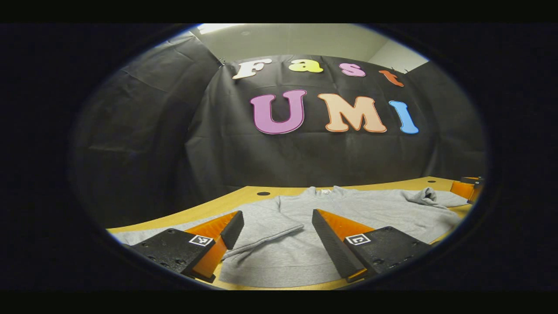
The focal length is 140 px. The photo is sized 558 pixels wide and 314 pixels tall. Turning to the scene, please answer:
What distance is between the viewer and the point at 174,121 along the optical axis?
58.4 centimetres

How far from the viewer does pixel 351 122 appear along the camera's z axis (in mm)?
648

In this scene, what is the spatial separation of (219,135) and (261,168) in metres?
0.340

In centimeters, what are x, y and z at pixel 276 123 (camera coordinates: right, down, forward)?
(-1.3, -21.6, 69.3)

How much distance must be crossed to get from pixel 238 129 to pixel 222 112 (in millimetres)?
186

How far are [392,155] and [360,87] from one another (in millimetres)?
513

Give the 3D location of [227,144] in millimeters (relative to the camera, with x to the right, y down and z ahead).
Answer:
(-297, -105, 758)

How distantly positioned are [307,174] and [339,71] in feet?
2.596

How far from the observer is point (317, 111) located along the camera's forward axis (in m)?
0.670

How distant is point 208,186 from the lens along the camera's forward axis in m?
0.729

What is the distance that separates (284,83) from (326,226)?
0.838m

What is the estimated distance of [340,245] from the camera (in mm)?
68

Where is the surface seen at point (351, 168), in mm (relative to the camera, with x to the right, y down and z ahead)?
(379, 53, 663)

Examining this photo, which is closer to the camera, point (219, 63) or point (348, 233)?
point (348, 233)

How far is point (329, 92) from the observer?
67.8 cm

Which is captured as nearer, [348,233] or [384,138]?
[348,233]

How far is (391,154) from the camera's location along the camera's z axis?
57.6cm

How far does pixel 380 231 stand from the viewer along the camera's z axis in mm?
66

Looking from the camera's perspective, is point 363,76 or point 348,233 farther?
point 363,76

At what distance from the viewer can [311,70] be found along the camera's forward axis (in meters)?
0.706

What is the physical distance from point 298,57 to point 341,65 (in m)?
0.310
